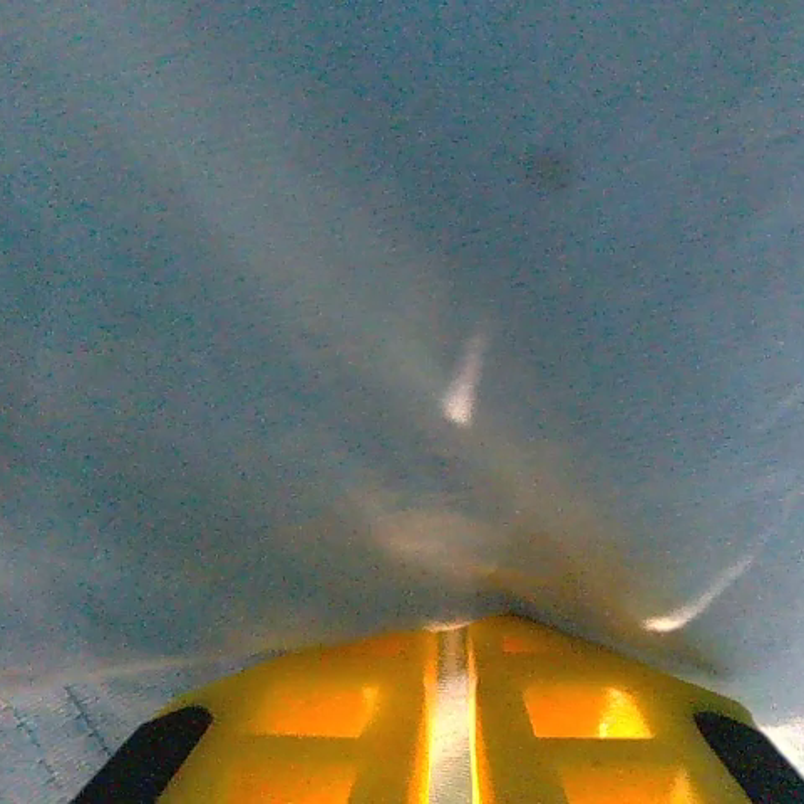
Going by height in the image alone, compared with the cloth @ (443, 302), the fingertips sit lower.
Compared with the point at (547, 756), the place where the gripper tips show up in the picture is higher.
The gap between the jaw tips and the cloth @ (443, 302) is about 53mm.
